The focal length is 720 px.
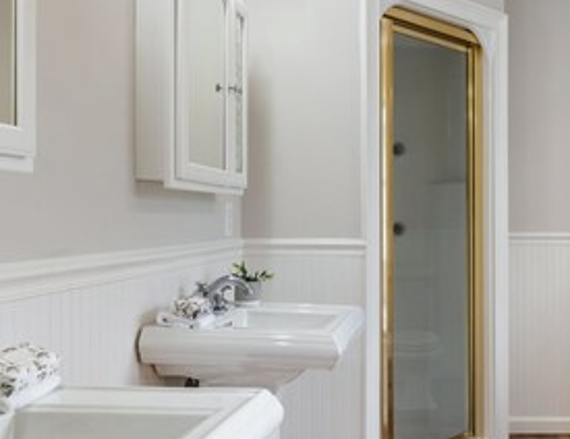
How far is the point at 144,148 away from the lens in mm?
1964

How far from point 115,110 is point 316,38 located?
1.07 metres

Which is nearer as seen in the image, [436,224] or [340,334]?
[340,334]

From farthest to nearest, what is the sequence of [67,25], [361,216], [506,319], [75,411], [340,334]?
1. [506,319]
2. [361,216]
3. [340,334]
4. [67,25]
5. [75,411]

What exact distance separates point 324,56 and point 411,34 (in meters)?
0.46

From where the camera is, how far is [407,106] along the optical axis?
2.96 m

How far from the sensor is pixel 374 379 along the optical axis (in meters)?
2.72

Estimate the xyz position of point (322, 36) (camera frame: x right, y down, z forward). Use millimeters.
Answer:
(146, -681, 2708)

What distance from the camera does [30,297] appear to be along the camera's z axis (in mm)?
1531

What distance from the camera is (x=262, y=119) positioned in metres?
2.77

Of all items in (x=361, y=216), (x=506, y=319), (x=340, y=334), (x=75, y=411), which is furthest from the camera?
(x=506, y=319)

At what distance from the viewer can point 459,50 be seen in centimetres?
312

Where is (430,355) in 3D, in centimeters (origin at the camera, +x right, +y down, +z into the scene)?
(63, 59, 309)

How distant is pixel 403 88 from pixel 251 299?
112 centimetres

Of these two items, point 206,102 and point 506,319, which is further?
point 506,319

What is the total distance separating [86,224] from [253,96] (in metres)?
1.19

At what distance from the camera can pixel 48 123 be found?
5.25ft

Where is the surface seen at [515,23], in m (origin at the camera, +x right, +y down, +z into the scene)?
(1.17, -1.00, 3.54)

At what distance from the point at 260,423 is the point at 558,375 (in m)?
2.77

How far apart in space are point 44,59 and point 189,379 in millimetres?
1032

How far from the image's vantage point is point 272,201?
9.05 feet

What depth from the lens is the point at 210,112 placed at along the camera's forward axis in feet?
7.41

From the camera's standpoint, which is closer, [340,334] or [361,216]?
[340,334]
